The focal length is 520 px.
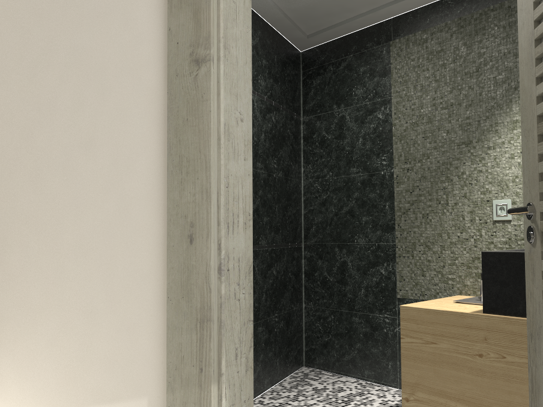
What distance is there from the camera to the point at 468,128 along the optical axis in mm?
3379

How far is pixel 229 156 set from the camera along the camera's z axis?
1.32 meters

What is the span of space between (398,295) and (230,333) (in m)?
2.74

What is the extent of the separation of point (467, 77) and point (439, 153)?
0.54 metres

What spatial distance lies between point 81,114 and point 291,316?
308cm

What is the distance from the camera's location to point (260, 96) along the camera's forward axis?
3.97 metres

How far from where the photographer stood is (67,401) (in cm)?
159

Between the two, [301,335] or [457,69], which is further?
[301,335]

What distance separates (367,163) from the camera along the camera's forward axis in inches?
161

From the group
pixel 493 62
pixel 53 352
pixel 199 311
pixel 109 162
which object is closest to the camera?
pixel 199 311

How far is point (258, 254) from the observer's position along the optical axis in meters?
3.86

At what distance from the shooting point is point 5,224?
180cm

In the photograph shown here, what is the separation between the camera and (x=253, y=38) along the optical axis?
3.90 m

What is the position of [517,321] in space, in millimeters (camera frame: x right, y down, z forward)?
(1199, 579, 2432)

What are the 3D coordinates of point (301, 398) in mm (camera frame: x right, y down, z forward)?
(213, 1373, 3688)

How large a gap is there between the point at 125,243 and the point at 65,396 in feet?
1.65

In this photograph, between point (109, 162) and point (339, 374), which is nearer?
point (109, 162)

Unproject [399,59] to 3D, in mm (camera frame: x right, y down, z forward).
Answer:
(960, -1085, 3858)

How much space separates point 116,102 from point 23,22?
1.74 ft

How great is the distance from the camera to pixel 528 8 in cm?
174

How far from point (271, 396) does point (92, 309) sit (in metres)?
2.52

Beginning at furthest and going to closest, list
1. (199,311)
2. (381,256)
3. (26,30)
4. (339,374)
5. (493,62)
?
1. (339,374)
2. (381,256)
3. (493,62)
4. (26,30)
5. (199,311)
